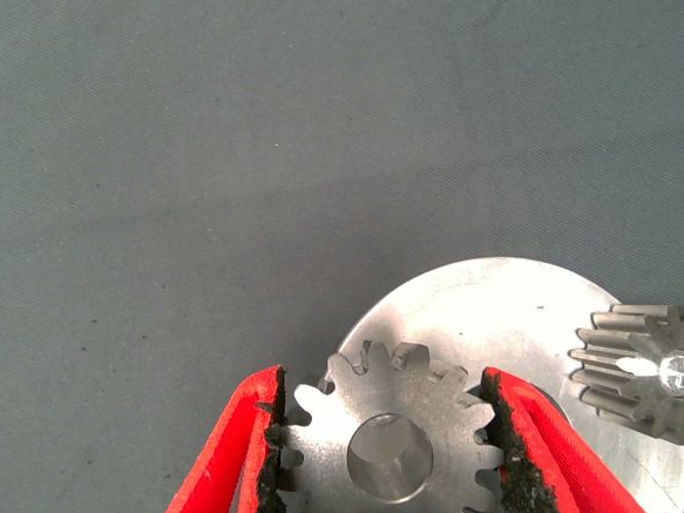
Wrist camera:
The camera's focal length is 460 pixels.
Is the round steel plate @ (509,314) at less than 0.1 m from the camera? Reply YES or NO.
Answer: NO
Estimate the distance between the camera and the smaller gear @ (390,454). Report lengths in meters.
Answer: Roughly 0.087 m from the viewpoint.
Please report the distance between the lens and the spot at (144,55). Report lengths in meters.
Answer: About 0.173 m from the camera.
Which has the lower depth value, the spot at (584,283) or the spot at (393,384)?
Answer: Pretty sure it's the spot at (393,384).
